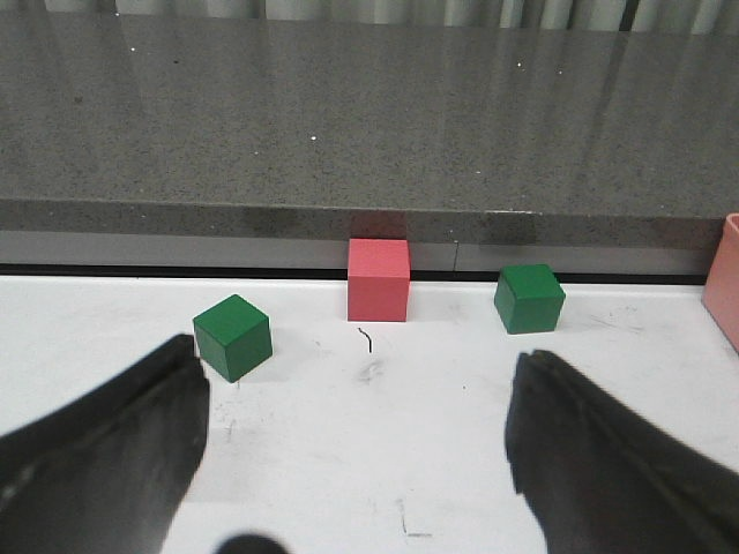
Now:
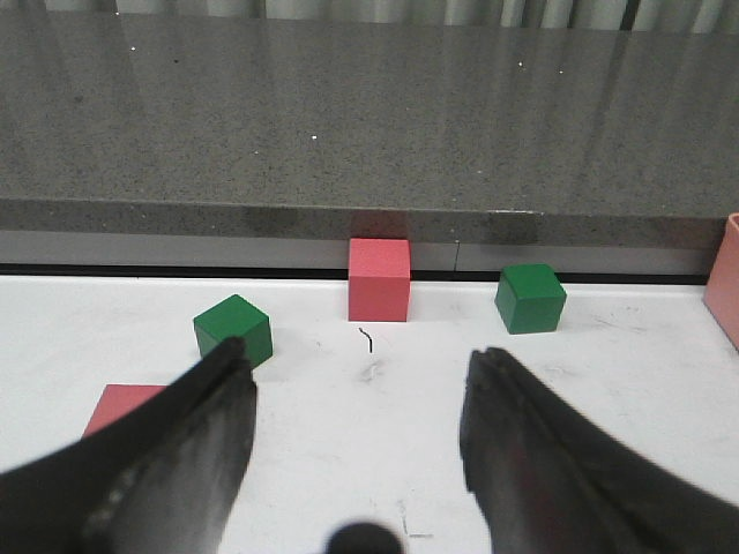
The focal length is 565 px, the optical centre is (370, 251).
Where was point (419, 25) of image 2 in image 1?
[419, 26]
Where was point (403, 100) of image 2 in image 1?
[402, 101]
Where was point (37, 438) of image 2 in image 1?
hidden
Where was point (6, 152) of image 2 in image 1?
[6, 153]
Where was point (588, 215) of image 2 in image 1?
[587, 215]
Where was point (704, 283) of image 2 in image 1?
[703, 283]
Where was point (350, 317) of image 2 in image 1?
[349, 317]
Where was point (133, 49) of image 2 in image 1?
[132, 49]
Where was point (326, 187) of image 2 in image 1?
[325, 187]
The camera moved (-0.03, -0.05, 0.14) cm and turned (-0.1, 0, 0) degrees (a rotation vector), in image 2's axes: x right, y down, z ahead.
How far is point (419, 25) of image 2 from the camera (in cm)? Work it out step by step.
In image 1: (419, 26)
Lens distortion: small
With the camera's turn undone = (419, 26) rotated by (0.1, 0, 0) degrees = (419, 25)
Disparity in x = 419 - 419 = 0 px, too small to triangulate
Depth by eye: about 105.8 cm
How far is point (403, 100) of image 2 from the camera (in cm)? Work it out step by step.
In image 1: (402, 101)
Lens distortion: small
With the camera's turn undone = (402, 101) rotated by (0.1, 0, 0) degrees = (402, 100)
Disparity in x = 402 - 403 = -1 px, too small to triangulate
Depth by eye: about 77.6 cm
